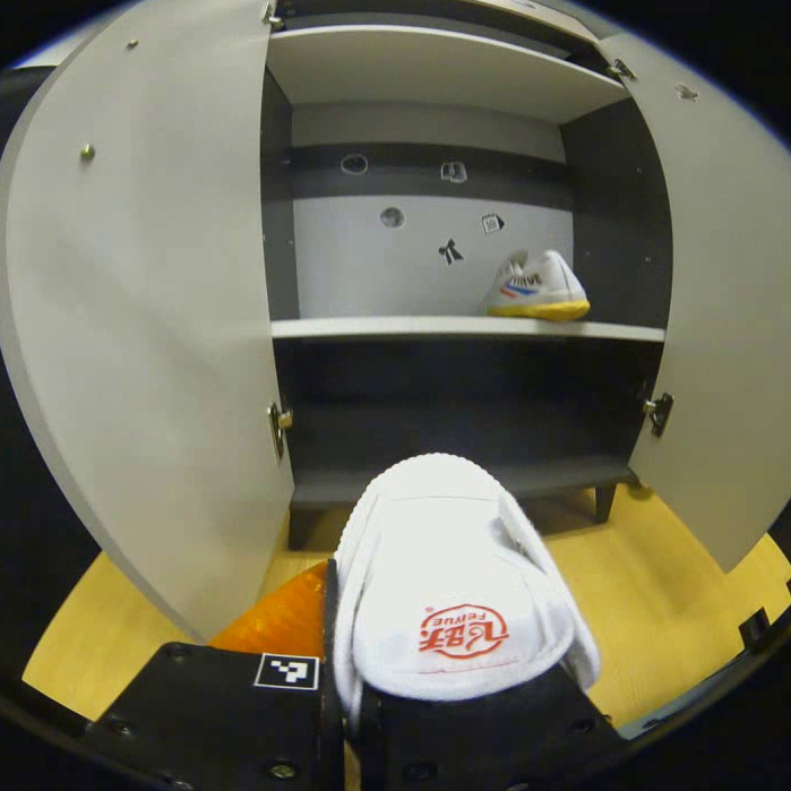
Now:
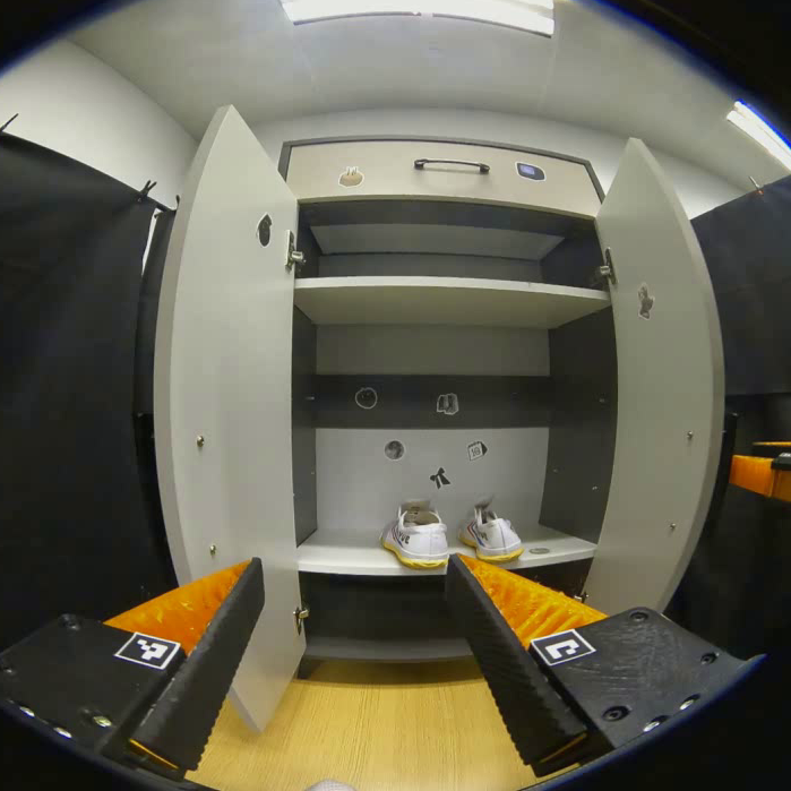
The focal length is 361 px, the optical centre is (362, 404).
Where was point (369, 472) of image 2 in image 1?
[362, 242]
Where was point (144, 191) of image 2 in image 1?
out of view
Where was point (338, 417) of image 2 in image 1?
[320, 186]
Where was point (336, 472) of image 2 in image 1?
[320, 244]
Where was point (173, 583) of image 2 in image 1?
hidden
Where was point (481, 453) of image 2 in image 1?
[497, 227]
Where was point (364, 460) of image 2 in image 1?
[355, 229]
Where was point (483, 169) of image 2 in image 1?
out of view
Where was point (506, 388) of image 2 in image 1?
[517, 166]
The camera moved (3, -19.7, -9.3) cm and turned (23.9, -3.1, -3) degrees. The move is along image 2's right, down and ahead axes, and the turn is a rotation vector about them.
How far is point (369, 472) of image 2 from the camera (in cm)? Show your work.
Match in image 1: (362, 242)
Lens distortion: too large to triangulate
Depth: about 69.6 cm
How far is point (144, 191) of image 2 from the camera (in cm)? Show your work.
Match in image 1: out of view, so can't triangulate
Depth: about 80.9 cm
